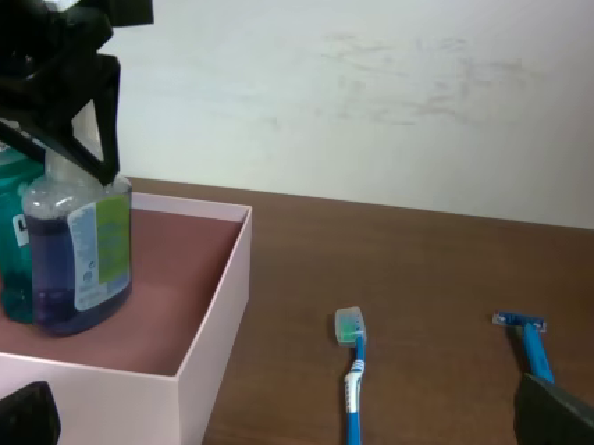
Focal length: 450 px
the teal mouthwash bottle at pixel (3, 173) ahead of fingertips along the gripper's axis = 221 millimeters.
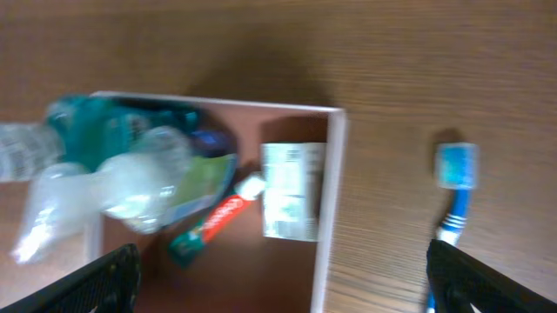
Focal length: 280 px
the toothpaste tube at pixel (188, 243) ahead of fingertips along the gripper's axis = 157 millimeters.
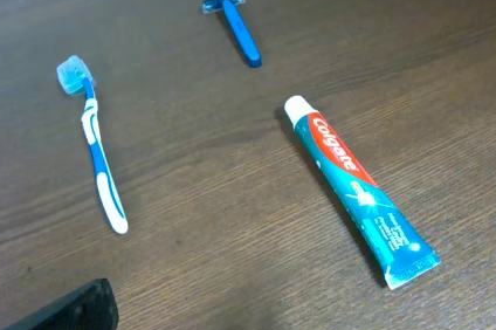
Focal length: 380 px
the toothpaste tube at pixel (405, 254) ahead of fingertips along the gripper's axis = 97 millimeters.
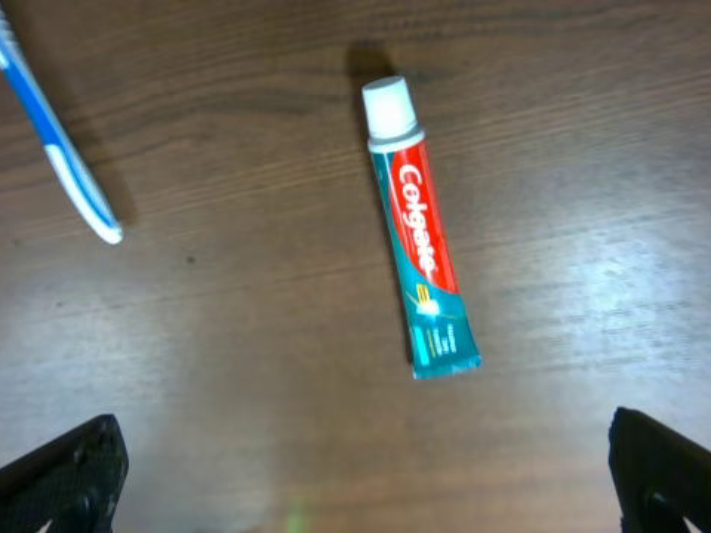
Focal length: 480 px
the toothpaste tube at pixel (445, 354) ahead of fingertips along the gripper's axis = 122 millimeters.
